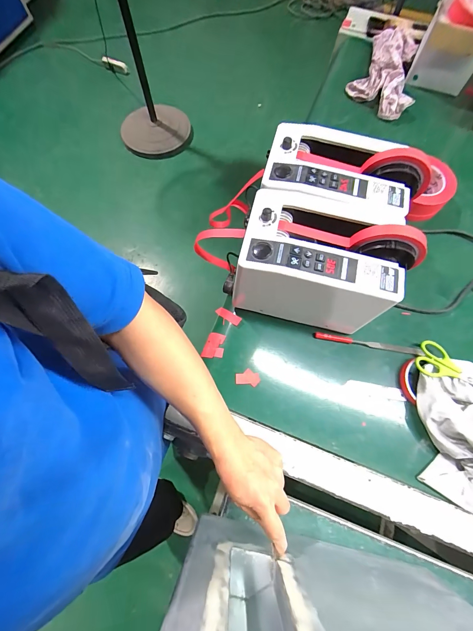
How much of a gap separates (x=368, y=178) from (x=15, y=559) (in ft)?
1.729

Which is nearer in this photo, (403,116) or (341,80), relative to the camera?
(403,116)

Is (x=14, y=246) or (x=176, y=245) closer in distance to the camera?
(x=14, y=246)

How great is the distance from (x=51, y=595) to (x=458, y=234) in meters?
0.760

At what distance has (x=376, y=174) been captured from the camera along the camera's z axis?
0.408 metres

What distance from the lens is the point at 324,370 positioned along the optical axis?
0.458m

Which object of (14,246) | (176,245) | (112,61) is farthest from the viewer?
(112,61)

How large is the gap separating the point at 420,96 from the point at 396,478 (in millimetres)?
878

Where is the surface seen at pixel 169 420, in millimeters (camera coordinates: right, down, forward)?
(-99, 155, 413)

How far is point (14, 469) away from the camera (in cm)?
15.6

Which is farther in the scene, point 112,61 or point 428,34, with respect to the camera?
point 112,61

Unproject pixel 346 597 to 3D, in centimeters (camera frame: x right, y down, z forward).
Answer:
(10.0, 25.5, 25.4)

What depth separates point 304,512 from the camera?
0.389 meters

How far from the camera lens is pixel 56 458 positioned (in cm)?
19.4

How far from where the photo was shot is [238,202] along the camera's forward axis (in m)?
0.551

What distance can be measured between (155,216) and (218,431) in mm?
1364

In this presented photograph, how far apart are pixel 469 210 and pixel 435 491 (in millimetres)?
525

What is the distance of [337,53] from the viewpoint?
0.736 metres

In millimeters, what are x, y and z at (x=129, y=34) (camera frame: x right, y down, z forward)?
(-511, -1341, 1341)

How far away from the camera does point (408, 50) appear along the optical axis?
66.9 centimetres

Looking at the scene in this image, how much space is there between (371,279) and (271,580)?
0.355m

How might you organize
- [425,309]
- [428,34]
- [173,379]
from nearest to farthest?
[173,379], [425,309], [428,34]

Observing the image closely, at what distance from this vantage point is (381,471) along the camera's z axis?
40.1 centimetres
